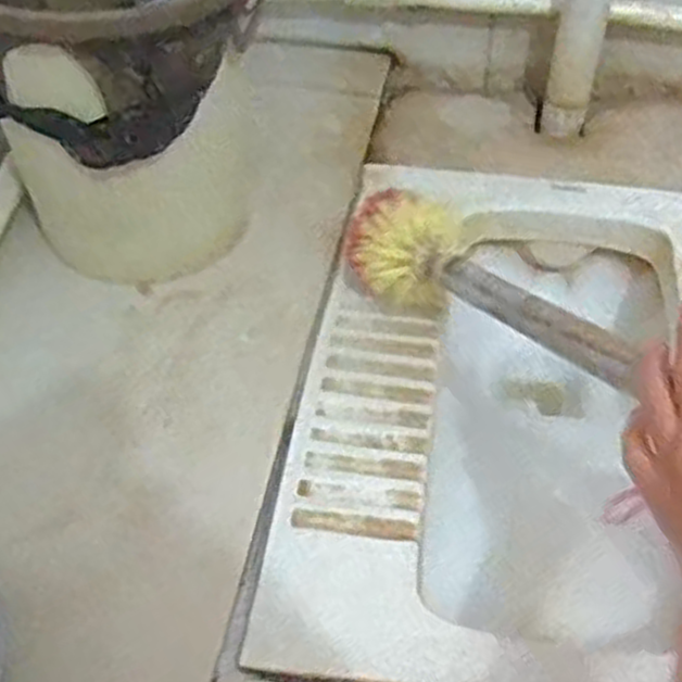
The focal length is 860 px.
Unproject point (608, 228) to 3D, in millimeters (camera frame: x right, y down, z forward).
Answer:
(257, -107, 820)

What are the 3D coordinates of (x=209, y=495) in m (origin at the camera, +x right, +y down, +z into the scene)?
(-0.093, 0.110, 0.616)

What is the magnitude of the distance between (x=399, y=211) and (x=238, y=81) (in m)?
0.303

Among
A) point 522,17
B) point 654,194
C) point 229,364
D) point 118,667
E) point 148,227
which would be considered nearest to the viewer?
point 118,667

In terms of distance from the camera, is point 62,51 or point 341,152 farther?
point 341,152

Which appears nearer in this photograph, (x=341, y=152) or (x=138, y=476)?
(x=138, y=476)

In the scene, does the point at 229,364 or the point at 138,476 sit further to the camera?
the point at 229,364

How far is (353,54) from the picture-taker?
3.423 feet

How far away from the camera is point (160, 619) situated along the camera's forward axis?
54.2 centimetres

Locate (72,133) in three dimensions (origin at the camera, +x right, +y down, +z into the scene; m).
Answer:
(-0.188, -0.145, 0.643)

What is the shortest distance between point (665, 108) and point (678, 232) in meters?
0.250

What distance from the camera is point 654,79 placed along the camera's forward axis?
1023 millimetres

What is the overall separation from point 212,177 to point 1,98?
204 mm

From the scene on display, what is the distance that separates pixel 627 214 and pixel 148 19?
1.551ft

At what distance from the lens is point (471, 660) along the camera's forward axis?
20.67 inches

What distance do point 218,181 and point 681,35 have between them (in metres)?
0.554

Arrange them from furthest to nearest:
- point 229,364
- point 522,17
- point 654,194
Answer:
point 522,17
point 654,194
point 229,364

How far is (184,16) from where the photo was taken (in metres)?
0.614

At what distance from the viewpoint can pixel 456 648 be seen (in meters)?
0.528

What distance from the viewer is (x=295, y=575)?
56.3 centimetres

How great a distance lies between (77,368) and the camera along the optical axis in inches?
28.02

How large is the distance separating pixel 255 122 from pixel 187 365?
1.033 feet

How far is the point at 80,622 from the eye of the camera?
0.535 meters
